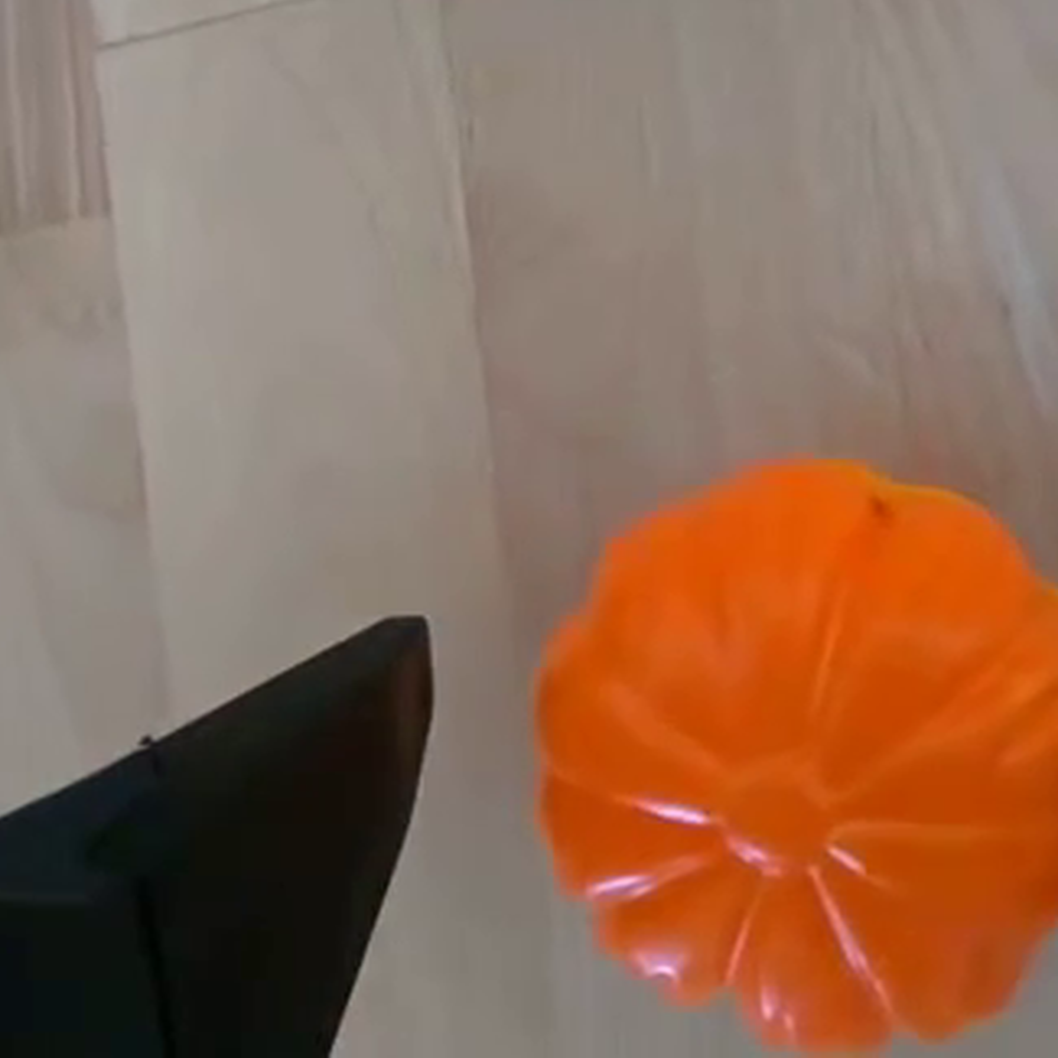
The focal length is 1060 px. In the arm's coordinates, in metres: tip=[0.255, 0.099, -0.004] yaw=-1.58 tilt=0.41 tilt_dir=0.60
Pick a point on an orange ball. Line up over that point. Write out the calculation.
Orange ball: pixel (821, 740)
Where the gripper would land: (764, 656)
Offset right in the image: about 0.008 m
Offset up in the image: about -0.001 m
Image right, in the arm's axes = (cos(yaw), sin(yaw)) = (cos(-1.58), sin(-1.58)) = (-0.009, -1.000)
Image up, in the arm's axes = (-sin(yaw), cos(yaw)) = (1.000, -0.009)
Move = offset right * image right + offset up * image up = 0.008 * (-0.009, -1.000) + (-0.001) * (1.000, -0.009) = (-0.001, -0.008) m
Target = tip + move = (0.255, 0.099) + (-0.001, -0.008) = (0.254, 0.091) m
Distance to move = sqrt((-0.001)^2 + (-0.008)^2) = 0.008 m
Lined up before the move (within 0.02 m)? 0.008 < 0.02, so yes
